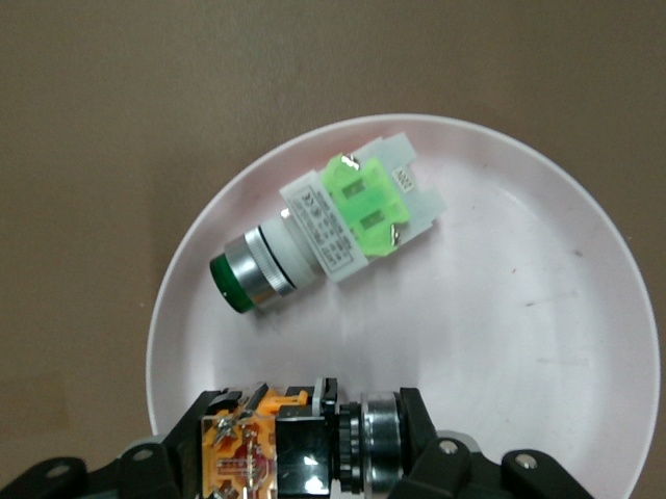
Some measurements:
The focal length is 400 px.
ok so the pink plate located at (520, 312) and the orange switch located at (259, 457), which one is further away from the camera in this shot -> the pink plate
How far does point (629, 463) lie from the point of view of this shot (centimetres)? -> 14.8 cm
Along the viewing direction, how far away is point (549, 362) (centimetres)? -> 16.0 cm
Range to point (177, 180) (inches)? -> 6.3 in
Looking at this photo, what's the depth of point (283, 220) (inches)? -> 5.4 in
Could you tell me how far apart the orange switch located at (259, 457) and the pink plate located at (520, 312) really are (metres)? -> 0.112 m
